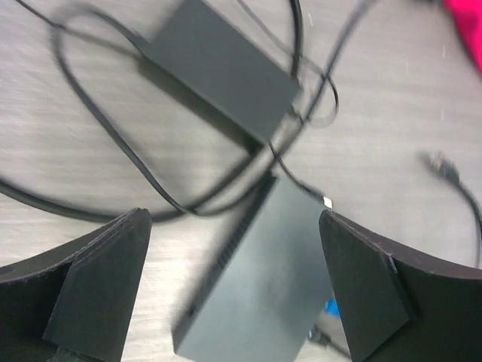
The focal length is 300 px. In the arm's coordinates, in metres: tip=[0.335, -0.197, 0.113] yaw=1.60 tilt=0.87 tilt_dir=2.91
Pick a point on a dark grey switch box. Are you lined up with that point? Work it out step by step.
Dark grey switch box: at (196, 47)
Where the gripper would land, going straight down: (202, 200)
Error right in the image ~ -0.010 m
Error up in the image ~ 0.104 m
Image right, in the arm's axes = (cos(yaw), sin(yaw)) = (cos(1.60), sin(1.60)) = (-0.029, 1.000)
Image up, in the arm's axes = (-sin(yaw), cos(yaw)) = (-1.000, -0.029)
Move = error right * image right + error up * image up = -0.010 * (-0.029, 1.000) + 0.104 * (-1.000, -0.029) = (-0.104, -0.013) m
Goal = tip + move = (0.335, -0.197) + (-0.104, -0.013) = (0.231, -0.210) m
Distance to move = sqrt((-0.104)**2 + (-0.013)**2) = 0.105 m
Lined up (within 0.02 m)? 0.105 >= 0.02, so no
